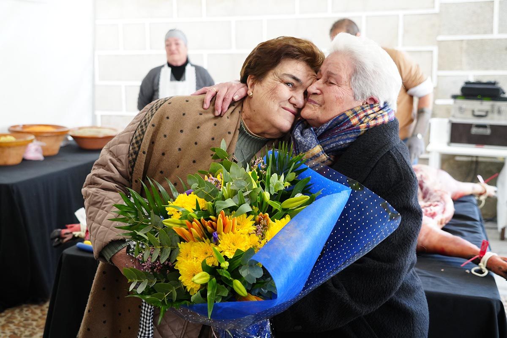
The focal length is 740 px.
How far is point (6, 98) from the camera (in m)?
4.207
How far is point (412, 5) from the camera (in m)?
4.637
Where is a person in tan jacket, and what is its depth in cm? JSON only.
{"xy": [406, 94], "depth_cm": 388.9}
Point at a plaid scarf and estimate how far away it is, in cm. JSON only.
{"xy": [337, 132], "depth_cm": 202.8}
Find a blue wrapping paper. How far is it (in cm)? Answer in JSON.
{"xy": [310, 248], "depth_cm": 168.7}
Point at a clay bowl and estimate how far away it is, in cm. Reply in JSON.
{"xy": [44, 135], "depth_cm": 386.7}
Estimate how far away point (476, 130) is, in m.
4.375
